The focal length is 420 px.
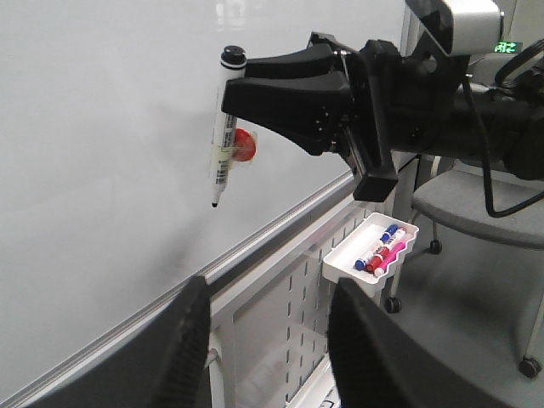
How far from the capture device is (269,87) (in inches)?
9.65

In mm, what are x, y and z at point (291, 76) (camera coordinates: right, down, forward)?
(12, -70, 267)

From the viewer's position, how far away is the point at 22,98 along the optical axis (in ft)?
0.71

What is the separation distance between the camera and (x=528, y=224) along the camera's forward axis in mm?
1265

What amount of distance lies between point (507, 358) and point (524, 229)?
446mm

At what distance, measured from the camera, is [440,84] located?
0.27m

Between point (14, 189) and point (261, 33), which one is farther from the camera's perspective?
point (261, 33)

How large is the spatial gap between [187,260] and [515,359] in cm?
140.3

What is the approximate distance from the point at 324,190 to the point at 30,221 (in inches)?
14.82

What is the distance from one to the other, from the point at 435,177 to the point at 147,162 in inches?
59.01

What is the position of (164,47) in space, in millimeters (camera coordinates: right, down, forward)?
(-72, -94, 283)

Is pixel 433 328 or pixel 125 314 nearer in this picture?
pixel 125 314

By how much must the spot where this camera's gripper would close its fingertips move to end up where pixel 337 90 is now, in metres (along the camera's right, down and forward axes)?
(0.038, -0.089, 0.127)

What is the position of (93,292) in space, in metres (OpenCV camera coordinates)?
(-0.120, 0.071, 0.283)

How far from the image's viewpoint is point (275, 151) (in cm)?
43.3

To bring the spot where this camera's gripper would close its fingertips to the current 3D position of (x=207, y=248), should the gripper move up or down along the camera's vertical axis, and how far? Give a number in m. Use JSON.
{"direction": "down", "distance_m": 0.023}

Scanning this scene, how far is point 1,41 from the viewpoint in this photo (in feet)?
0.66

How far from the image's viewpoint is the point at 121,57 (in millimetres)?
258

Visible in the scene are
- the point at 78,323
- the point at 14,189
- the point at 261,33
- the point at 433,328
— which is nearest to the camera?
the point at 14,189

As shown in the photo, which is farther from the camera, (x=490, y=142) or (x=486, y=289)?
(x=486, y=289)

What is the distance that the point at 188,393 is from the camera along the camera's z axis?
8.7 centimetres

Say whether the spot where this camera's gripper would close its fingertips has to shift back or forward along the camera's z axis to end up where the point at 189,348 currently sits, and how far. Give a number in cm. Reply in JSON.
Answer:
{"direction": "back", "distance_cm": 3.2}

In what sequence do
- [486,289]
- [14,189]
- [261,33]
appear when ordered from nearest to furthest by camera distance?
[14,189] → [261,33] → [486,289]

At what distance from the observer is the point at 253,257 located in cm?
45.0

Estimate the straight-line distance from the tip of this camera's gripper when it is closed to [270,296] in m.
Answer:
0.41

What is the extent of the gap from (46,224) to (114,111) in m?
0.08

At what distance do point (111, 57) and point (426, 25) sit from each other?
0.18 m
